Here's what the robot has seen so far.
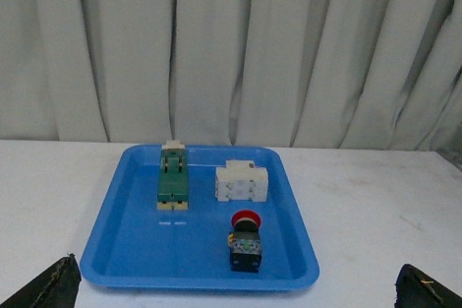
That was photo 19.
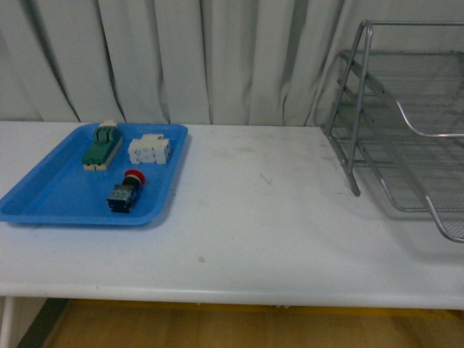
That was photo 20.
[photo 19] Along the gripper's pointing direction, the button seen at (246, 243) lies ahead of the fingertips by 28.5cm.
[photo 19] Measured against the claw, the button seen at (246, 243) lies right.
